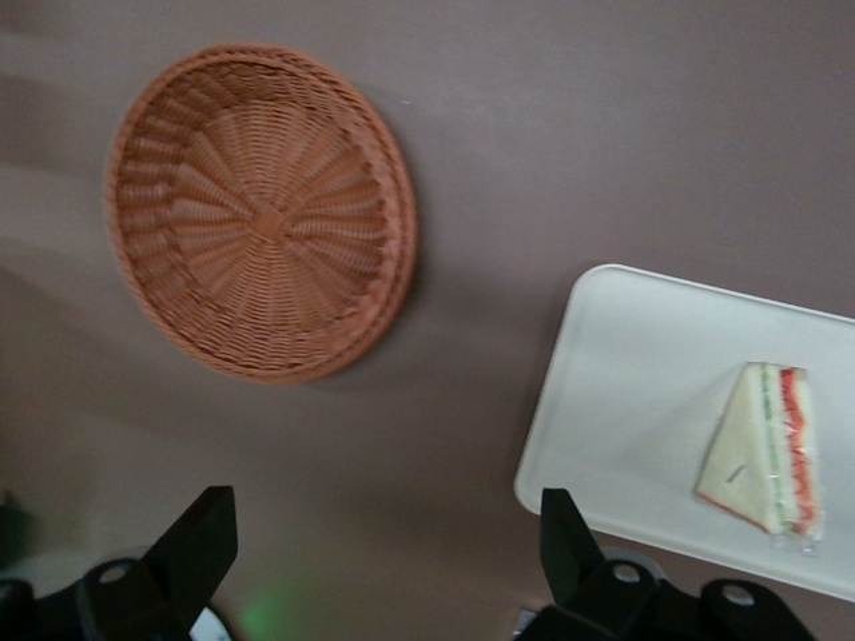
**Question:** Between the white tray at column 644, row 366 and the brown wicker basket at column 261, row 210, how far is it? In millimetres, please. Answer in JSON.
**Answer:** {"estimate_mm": 389}

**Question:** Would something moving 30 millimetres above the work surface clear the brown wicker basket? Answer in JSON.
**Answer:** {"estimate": false}

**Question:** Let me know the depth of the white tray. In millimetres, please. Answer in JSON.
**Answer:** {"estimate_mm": 480}

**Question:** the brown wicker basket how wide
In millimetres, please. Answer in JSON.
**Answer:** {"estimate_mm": 285}

